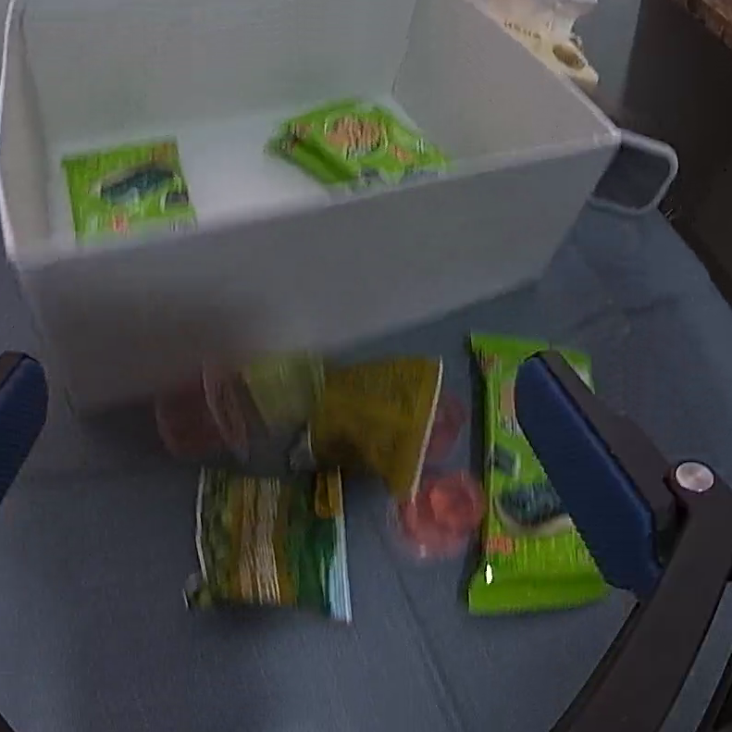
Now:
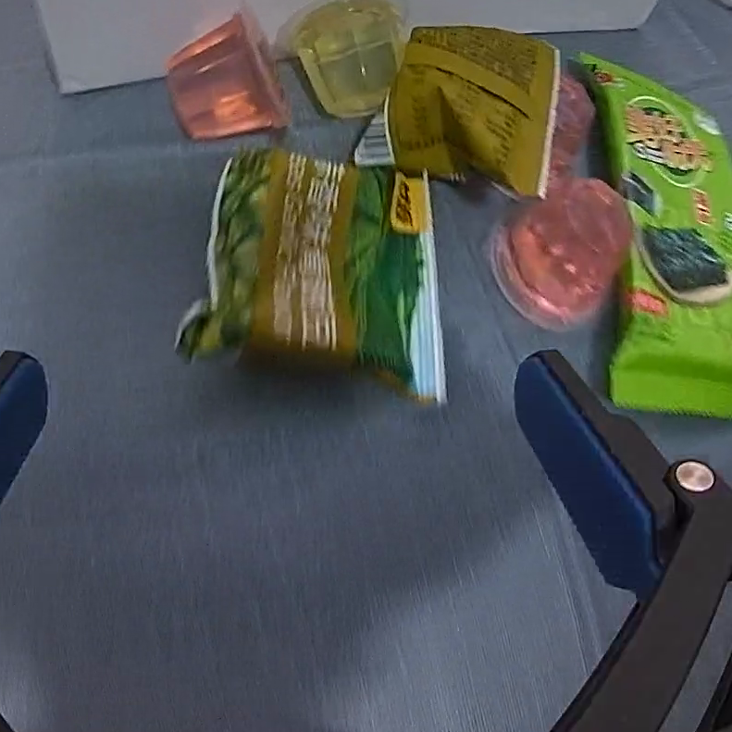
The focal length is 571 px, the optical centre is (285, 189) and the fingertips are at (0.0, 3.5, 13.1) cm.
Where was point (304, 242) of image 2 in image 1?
[257, 541]
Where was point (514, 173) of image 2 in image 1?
[394, 482]
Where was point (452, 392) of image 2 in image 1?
[358, 614]
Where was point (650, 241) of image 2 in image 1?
[506, 498]
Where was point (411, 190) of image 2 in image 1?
[328, 485]
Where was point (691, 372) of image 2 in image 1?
[532, 584]
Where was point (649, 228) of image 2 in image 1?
[507, 488]
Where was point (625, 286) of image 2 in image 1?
[483, 534]
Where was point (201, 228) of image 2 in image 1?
[189, 524]
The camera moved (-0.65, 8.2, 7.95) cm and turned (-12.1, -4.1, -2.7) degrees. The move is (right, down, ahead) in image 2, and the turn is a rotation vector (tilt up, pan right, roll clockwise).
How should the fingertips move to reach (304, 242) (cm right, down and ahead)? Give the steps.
In image 1: (257, 541)
Lens distortion: too large to triangulate
Estimated depth ≈ 14.3 cm
Right of the camera = (x - centre x) · depth / focal length = (304 - 285) · 14.3 / 571 = 0.5 cm
Down from the camera = (y - centre y) · depth / focal length = (242 - 189) · 14.3 / 571 = 1.3 cm
From the fingertips = (right, down, depth) - fingertips = (0.5, 1.3, 14.3) - (0.0, 3.5, 13.1) = (0.5, -2.2, 1.2) cm
Between the fingers? no
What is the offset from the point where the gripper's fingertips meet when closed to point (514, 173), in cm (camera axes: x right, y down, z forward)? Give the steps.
In image 1: (394, 482)
Lens distortion: too large to triangulate
Estimated depth ≈ 14.8 cm
Right of the camera ≈ 6.3 cm
Down from the camera ≈ -0.5 cm
From the fingertips = (right, down, depth) - fingertips = (6.3, -0.5, 14.8) - (0.0, 3.5, 13.1) = (6.3, -4.0, 1.7) cm
Between the fingers? no
